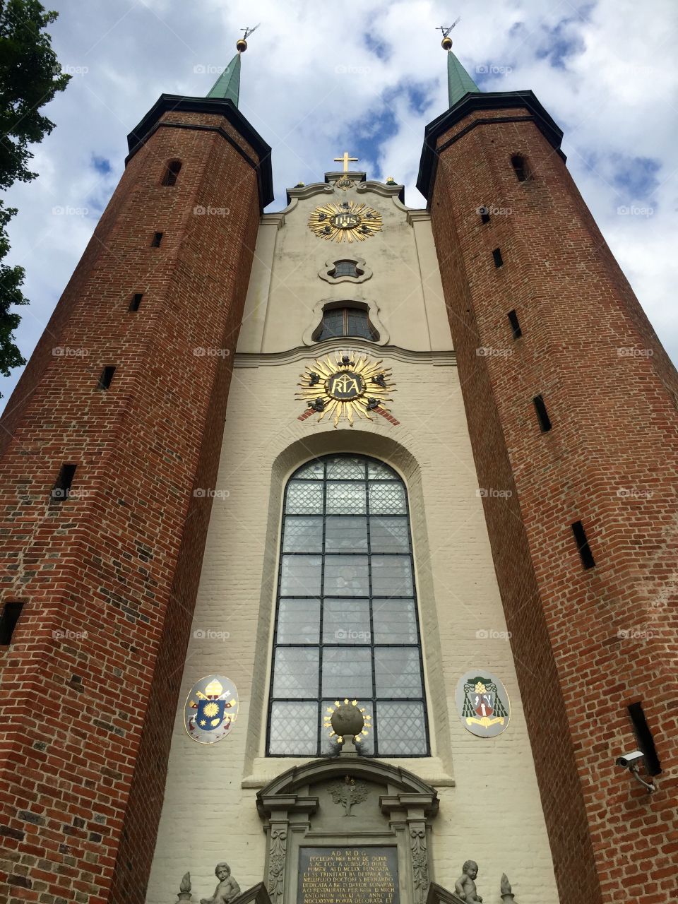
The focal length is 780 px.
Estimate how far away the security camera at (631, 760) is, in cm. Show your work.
Edge pixels: (615, 764), (643, 755)
Real size ≈ 27.4 cm
Apparent size = sqrt((643 - 615)^2 + (764 - 755)^2) = 29 px
Depth = focal length * real size / apparent size = 780 * 27.4 / 29 = 737.0 cm
